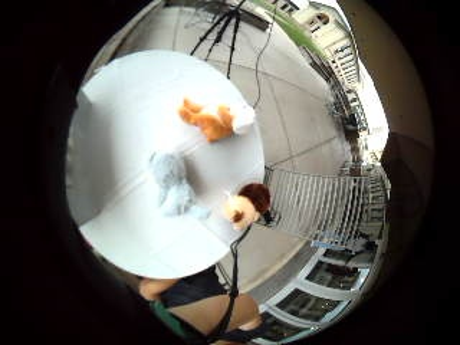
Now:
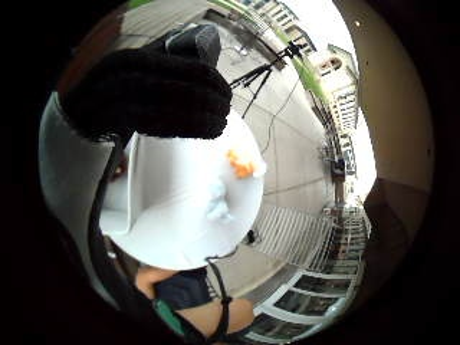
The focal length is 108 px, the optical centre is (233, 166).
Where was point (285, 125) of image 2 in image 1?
[284, 85]
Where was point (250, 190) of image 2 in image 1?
[241, 157]
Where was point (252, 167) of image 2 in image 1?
[227, 118]
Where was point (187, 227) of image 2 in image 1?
[148, 230]
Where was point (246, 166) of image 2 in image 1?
[215, 117]
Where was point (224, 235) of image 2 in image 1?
[211, 232]
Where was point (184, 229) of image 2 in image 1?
[145, 232]
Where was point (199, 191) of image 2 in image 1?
[148, 175]
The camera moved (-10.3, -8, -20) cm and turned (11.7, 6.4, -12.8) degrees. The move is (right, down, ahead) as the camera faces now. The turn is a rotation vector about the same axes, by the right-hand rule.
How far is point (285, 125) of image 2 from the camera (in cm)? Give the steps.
In image 1: (284, 85)
Lens distortion: too large to triangulate
Depth by eye ≈ 230.6 cm
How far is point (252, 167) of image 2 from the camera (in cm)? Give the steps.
In image 1: (227, 118)
Lens distortion: small
Without the rotation = (227, 118) rotated by (-11.7, -6.4, 12.8) degrees = (223, 141)
Shift in x = 223 - 252 = -29 px
Pixels from centre = 223 - 233 = -10 px
Depth = (focal length · move right - pixels from centre · move ahead) / shift = (108 · (-10.3) - (-10) · (-20)) / (-29) = (-1112.4 - 200) / (-29) = -1312.4 / (-29) = 45.3 cm
